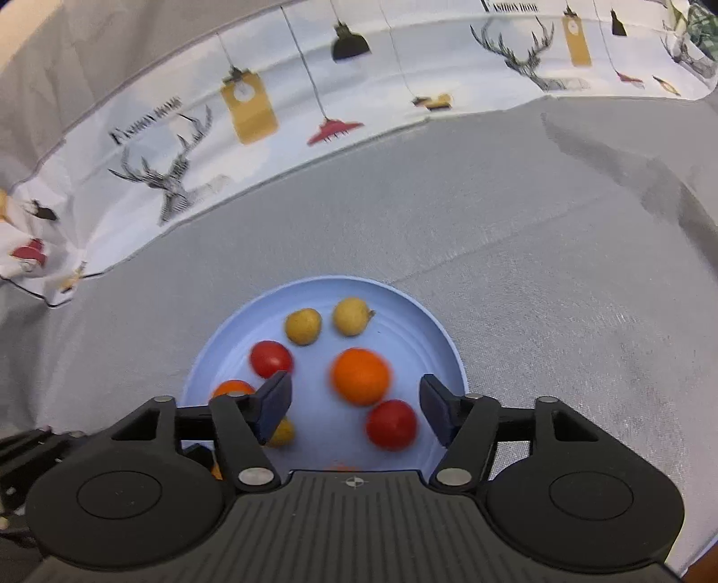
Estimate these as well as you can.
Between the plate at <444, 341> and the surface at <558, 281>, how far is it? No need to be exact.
0.12 m.
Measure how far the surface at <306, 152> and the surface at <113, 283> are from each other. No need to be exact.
0.32 m.
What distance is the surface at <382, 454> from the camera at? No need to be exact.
0.20 m.
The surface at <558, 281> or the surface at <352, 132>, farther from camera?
The surface at <352, 132>.
